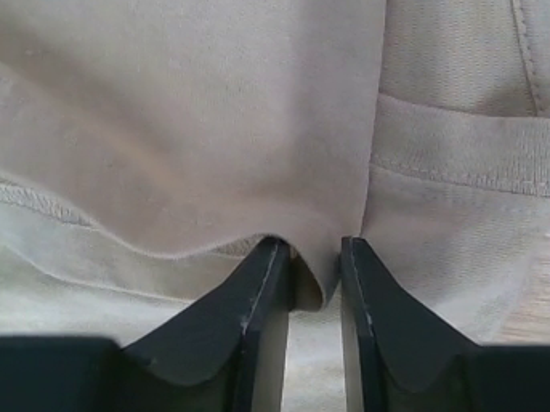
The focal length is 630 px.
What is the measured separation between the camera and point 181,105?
0.508 ft

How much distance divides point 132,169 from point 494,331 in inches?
4.02

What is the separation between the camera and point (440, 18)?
13.5 cm

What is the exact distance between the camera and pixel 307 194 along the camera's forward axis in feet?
0.504

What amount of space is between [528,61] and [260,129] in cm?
6.4

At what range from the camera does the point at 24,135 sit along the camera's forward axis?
16.2cm

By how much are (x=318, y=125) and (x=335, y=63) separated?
1.5cm

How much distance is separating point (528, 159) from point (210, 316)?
0.083 metres

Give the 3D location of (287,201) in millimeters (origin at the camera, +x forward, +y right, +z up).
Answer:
(155, 3, 1)

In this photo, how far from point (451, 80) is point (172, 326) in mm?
86

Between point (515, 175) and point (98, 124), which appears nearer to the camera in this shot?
point (515, 175)

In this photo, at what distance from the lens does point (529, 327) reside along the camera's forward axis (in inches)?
6.33

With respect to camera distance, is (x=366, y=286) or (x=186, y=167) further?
(x=186, y=167)

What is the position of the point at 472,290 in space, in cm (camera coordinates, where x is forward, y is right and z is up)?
(15.0, 4.8, -2.1)

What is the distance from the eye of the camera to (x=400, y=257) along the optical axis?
0.150m

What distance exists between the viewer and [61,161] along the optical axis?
6.39 inches

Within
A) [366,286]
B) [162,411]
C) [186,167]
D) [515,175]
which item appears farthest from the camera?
[186,167]

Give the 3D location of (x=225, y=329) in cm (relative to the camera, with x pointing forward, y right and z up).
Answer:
(8.9, -0.7, -1.7)

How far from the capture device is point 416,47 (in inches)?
5.46

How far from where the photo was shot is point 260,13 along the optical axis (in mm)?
142

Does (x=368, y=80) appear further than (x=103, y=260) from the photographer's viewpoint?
No

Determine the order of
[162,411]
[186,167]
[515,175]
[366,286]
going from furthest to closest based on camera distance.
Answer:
[186,167] → [515,175] → [366,286] → [162,411]

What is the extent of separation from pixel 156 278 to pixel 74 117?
4.8cm
